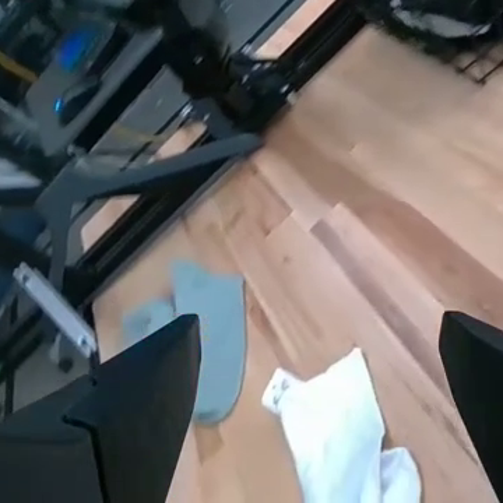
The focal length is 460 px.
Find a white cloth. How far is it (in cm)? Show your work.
Position in the image: (333, 428)
Edge pixels: (293, 459), (382, 420)
Span in pixels = √((382 − 293)² + (459 − 420)²) = 97 px
Real span ≈ 7.9 cm
Distance from the camera = focal length × real span ÷ span in pixels = 460 × 7.9 ÷ 97 = 37.5 cm
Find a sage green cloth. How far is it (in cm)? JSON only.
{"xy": [210, 336], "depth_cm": 48.4}
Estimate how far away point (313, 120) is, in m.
0.578
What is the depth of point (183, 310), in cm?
51.9
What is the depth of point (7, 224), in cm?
60.2
